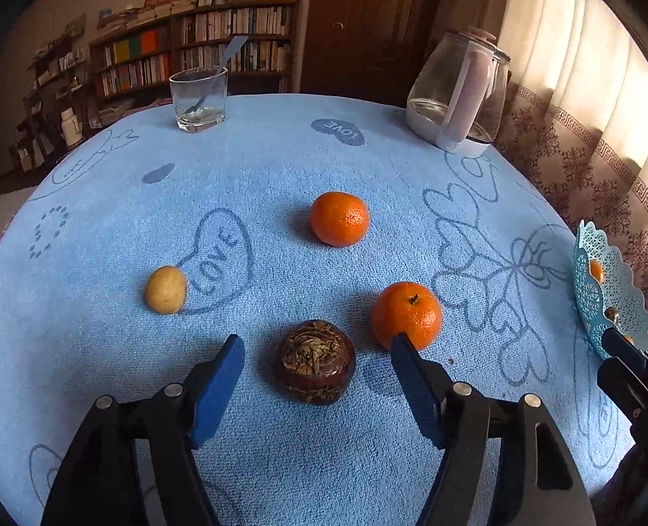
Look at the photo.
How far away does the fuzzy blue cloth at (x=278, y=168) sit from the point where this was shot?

It's 0.223 m away.

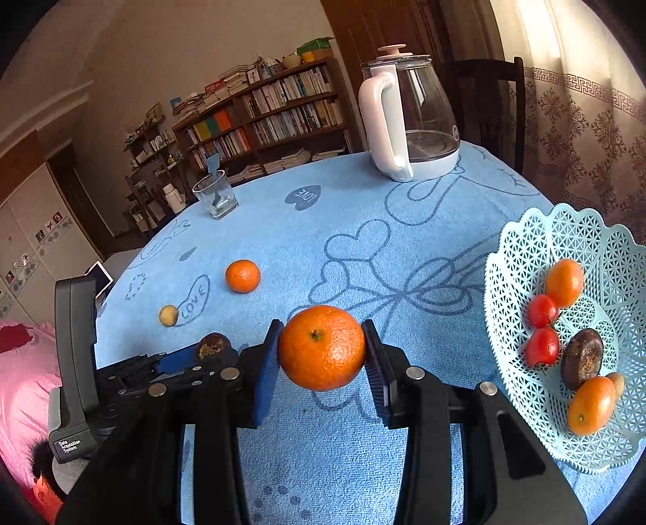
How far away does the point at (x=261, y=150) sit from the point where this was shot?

It's 1.900 m away.

